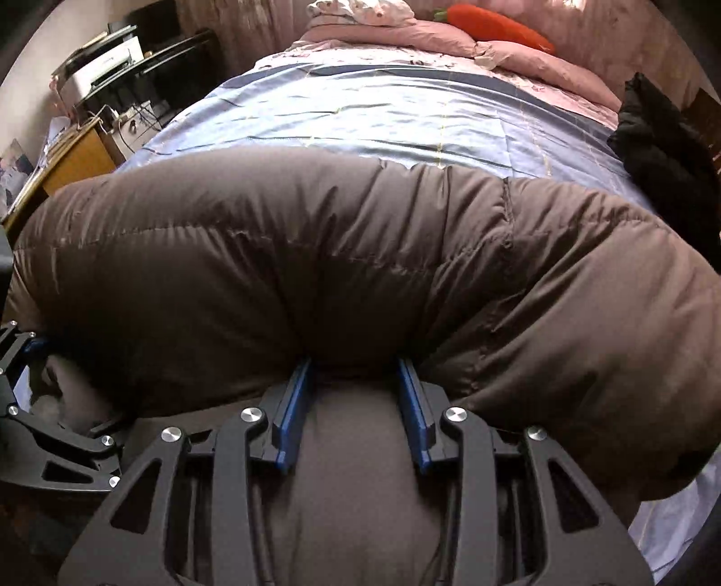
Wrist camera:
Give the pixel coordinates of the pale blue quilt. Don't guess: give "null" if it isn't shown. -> column 383, row 112
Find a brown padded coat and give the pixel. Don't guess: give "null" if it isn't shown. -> column 360, row 252
